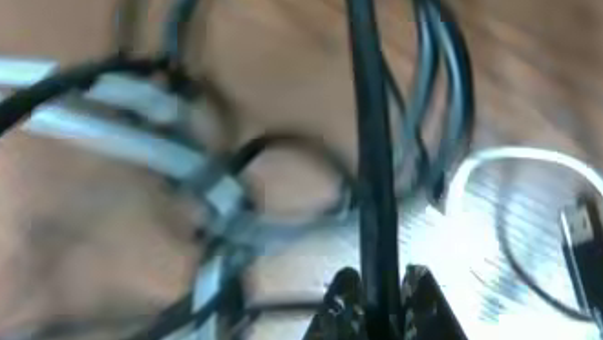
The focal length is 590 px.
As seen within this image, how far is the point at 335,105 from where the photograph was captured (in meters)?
0.29

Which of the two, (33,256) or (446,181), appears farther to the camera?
(33,256)

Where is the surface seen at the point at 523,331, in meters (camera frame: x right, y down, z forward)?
(0.096, 0.069, 0.251)

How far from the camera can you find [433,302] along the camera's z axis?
81 mm

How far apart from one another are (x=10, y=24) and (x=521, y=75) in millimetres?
377

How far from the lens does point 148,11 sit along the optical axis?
14.40 inches

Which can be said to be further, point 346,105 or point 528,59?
point 346,105

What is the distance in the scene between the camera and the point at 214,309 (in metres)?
0.36

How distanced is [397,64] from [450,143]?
45 mm

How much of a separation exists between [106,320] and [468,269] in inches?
10.21

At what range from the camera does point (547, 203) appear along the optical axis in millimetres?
238

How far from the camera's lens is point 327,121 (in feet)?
0.98

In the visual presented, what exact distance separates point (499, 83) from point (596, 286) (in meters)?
0.09

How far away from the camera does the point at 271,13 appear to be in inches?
12.25

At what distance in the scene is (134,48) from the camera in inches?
14.83

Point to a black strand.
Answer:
[368, 101]

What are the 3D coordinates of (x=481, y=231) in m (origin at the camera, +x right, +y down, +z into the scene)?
(0.080, 0.027, 0.256)

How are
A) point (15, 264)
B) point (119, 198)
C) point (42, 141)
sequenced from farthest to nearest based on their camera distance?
1. point (15, 264)
2. point (42, 141)
3. point (119, 198)
